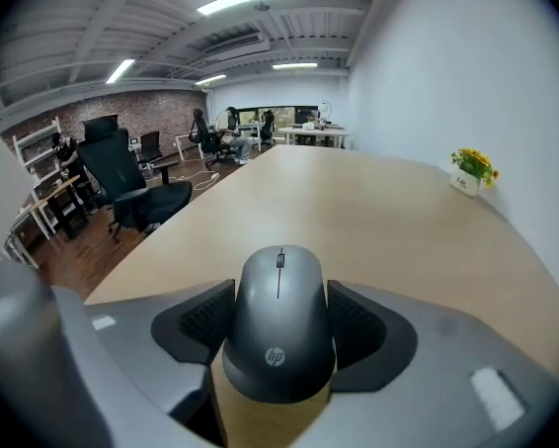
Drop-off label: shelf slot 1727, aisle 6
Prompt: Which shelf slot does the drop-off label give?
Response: Shelf slot 1727

Prompt: how far past the dark grey computer mouse at (278, 320) is the surface at (287, 135), depth-wise
Round it.
Response: 110 in

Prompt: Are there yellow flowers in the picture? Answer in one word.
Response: Yes

Prompt: Range to the surface at (161, 119)? Round it.
Response: 141 in

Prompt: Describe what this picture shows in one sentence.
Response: A gripper holds a dark grey HP computer mouse over a long light wooden table in an office with black chairs, a brick wall and a small pot of yellow flowers.

